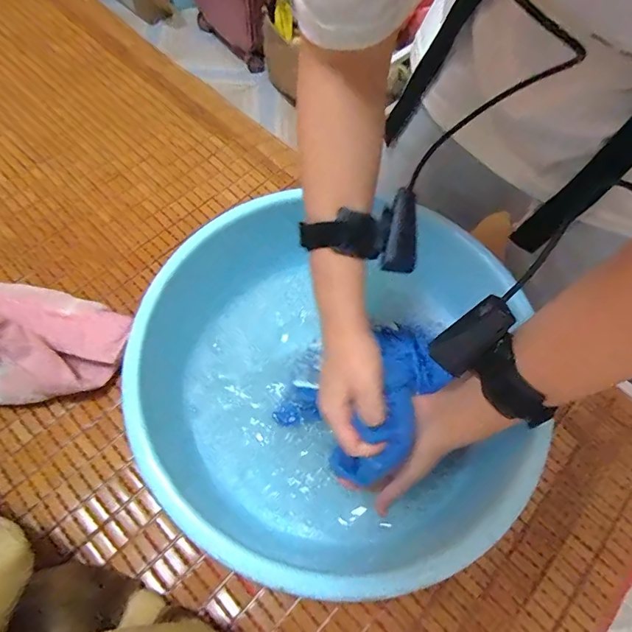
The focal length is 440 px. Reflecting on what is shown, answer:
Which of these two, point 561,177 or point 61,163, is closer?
point 561,177

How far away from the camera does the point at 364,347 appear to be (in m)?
0.357

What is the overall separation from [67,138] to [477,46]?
61.4 cm

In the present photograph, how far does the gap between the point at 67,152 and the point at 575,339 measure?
0.727m

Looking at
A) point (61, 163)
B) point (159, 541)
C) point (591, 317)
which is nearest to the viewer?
point (591, 317)

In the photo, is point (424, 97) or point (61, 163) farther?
point (61, 163)

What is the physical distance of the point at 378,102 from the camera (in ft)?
1.110

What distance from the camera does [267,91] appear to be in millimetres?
1552

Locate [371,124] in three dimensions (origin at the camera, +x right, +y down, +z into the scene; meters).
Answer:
(0.043, -0.148, 0.340)

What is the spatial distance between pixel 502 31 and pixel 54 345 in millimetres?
531

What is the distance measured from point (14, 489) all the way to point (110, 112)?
593mm

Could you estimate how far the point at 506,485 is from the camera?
0.349 meters

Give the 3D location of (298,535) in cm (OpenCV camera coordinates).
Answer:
(-1.7, 21.7, 43.4)

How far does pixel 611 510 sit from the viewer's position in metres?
0.480

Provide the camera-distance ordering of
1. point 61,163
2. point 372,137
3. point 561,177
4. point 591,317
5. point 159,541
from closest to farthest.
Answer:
point 591,317, point 372,137, point 561,177, point 159,541, point 61,163

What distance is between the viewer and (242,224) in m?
0.459

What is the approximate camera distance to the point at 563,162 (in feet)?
1.282

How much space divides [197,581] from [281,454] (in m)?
0.145

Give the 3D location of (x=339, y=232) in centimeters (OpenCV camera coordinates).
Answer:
(1.9, -6.5, 34.5)

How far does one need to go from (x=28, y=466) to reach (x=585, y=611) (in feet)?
1.944

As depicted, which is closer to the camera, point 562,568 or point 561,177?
point 561,177

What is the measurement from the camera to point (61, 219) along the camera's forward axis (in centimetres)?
61.1

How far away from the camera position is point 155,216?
624 mm
